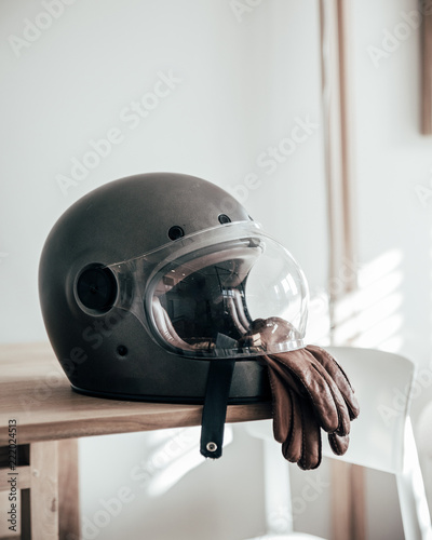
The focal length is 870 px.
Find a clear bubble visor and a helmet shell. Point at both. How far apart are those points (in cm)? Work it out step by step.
Clear bubble visor: pixel (216, 294), depth ~ 99.7 cm
Helmet shell: pixel (117, 328), depth ~ 102.0 cm
Gap in the image plane ~ 12.4 cm
Depth gap = 102.0 - 99.7 = 2.3 cm
Total distance = sqrt(gap in the image plane**2 + depth gap**2) = sqrt(12.4**2 + 2.3**2) = 12.6 cm
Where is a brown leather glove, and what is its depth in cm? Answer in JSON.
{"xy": [306, 396], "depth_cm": 97.2}
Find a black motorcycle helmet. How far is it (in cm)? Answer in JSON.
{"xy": [164, 289], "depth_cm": 100.2}
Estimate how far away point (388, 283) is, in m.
1.942
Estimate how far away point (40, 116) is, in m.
1.611
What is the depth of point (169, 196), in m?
1.049
